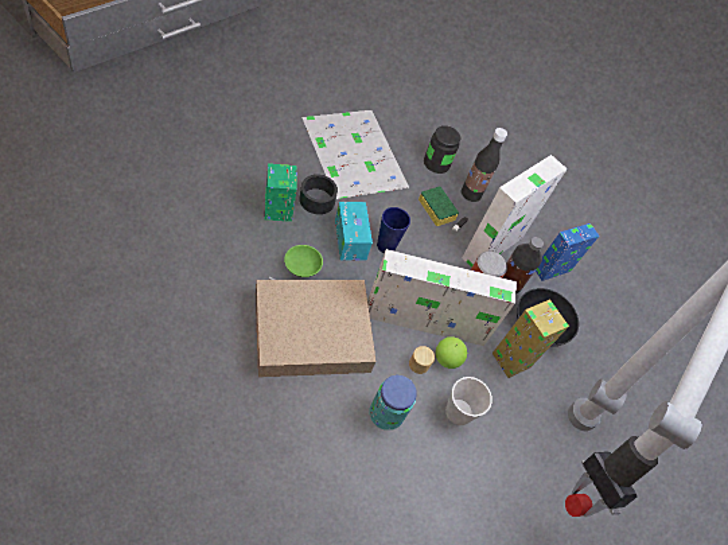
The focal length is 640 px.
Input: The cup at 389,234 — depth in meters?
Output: I'd say 1.52 meters.
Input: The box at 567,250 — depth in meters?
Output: I'd say 1.54 meters.
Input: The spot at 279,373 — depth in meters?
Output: I'd say 1.36 meters.
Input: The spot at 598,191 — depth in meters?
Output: I'd say 1.87 meters.
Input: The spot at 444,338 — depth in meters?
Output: I'd say 1.44 meters.
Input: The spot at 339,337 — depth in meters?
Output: I'd say 1.38 meters.
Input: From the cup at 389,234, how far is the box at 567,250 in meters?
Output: 0.43 meters
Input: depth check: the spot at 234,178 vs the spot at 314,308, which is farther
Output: The spot at 234,178, it's more distant.
